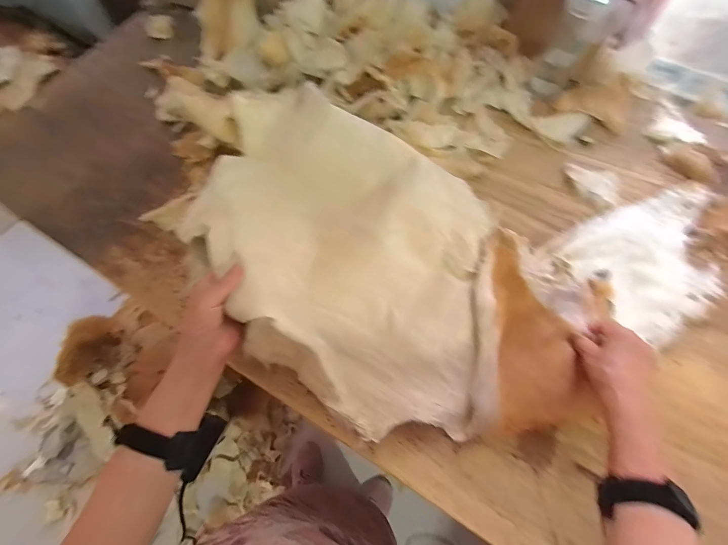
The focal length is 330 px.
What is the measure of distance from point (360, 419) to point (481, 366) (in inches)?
6.81

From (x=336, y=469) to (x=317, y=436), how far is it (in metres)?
0.139

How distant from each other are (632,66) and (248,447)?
1.443m

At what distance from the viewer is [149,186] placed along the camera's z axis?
0.580m

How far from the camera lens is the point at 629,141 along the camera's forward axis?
0.580 meters

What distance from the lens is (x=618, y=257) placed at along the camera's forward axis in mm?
510

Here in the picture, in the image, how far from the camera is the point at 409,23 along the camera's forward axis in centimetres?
62.2

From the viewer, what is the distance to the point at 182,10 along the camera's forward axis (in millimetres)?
688

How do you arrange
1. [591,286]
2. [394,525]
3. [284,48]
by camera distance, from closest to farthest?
[591,286] → [284,48] → [394,525]

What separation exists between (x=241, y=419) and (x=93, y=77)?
103.9cm

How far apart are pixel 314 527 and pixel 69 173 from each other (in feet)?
2.452

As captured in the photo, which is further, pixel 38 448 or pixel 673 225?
pixel 38 448

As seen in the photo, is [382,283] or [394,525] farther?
[394,525]

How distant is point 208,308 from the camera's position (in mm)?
391

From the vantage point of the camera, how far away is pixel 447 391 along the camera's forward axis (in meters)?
0.437

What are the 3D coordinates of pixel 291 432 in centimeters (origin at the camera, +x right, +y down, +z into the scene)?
(-25.9, 57.1, 119.1)

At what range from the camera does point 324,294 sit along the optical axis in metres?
0.466

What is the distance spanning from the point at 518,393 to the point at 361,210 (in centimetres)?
32.3

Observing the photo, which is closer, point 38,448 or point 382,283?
point 382,283

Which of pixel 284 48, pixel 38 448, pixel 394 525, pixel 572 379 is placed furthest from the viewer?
pixel 38 448

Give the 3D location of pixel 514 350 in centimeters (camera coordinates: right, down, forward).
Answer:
(19.9, 10.3, 44.1)

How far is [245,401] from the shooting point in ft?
3.884

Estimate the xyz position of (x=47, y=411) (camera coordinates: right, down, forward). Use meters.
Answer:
(-1.161, 0.512, 1.228)
